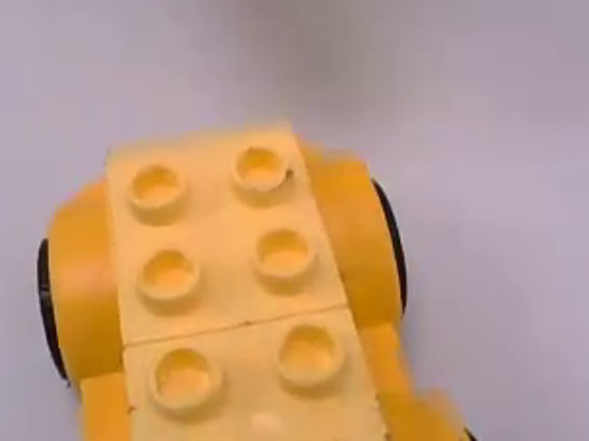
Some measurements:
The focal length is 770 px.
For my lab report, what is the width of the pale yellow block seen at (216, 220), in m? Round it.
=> 0.03m.
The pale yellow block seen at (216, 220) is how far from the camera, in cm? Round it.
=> 12cm.
